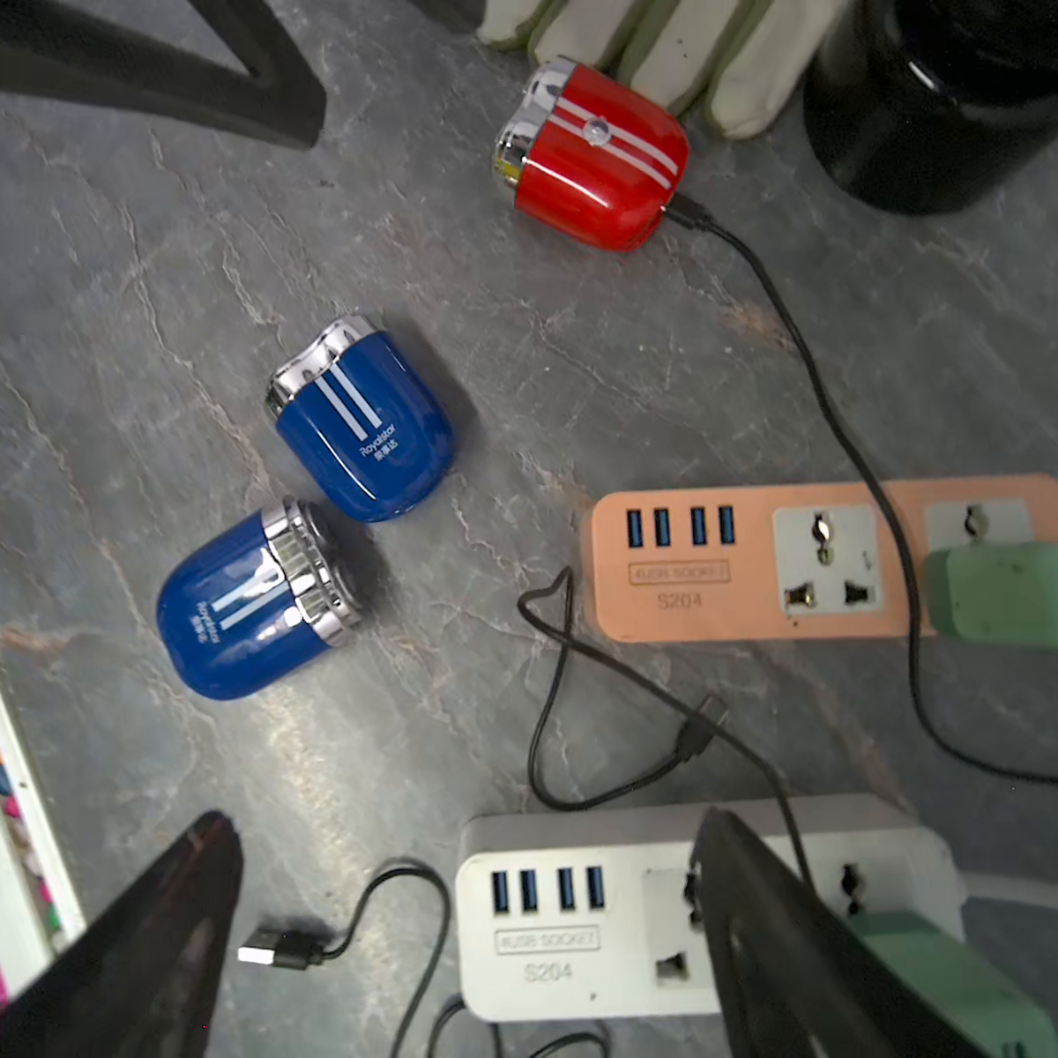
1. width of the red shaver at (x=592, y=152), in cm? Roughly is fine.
7 centimetres
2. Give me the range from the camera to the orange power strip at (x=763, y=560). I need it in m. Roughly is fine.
Estimated at 0.20 metres.
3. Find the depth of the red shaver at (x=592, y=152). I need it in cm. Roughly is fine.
About 22 centimetres.
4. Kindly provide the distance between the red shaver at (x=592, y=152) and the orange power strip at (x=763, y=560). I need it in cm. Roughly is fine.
Somewhere around 15 centimetres.
